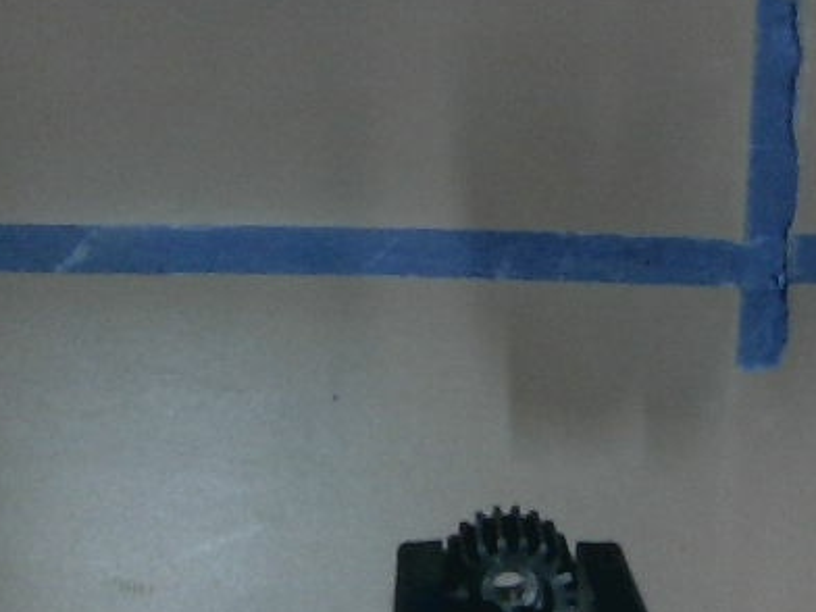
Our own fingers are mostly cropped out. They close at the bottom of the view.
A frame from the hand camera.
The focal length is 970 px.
The image puts the black bearing gear at <504, 585> at a depth of 6.2 inches.
